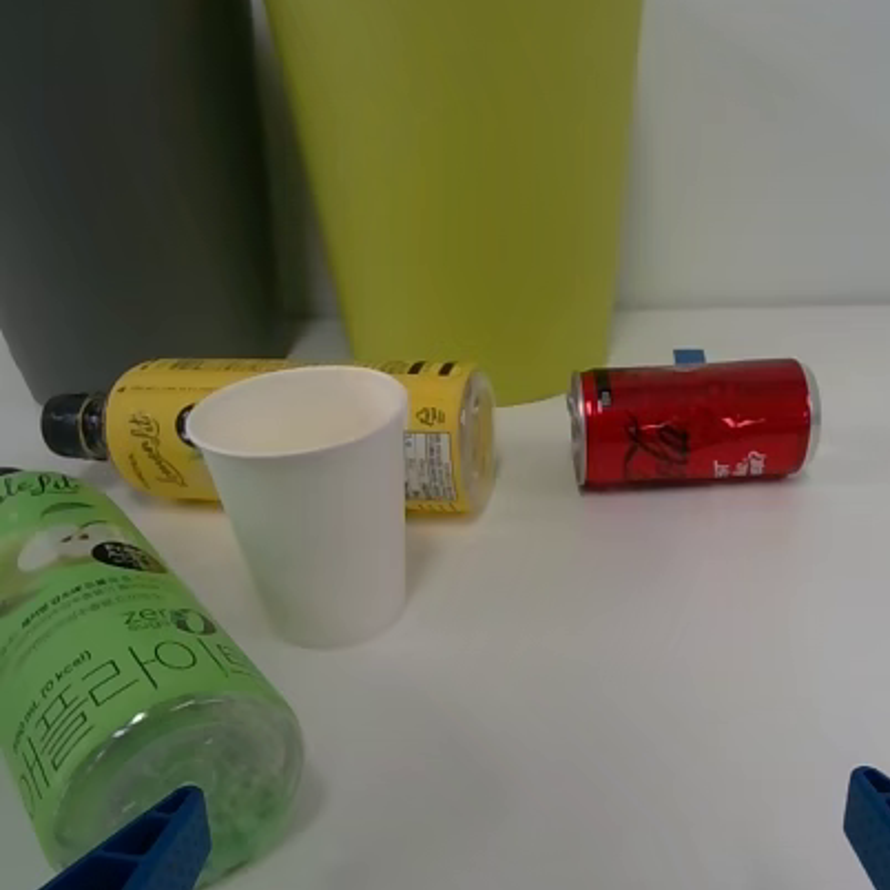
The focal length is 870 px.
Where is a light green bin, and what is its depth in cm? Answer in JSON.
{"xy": [463, 129], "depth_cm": 40.0}
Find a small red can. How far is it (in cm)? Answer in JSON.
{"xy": [694, 423], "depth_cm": 37.2}
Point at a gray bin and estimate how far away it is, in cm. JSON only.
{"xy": [120, 129], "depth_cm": 41.6}
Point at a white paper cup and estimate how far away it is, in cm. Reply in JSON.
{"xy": [311, 501], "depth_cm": 26.7}
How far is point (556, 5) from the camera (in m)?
0.381
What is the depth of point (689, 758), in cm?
25.9
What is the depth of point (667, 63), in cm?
54.0
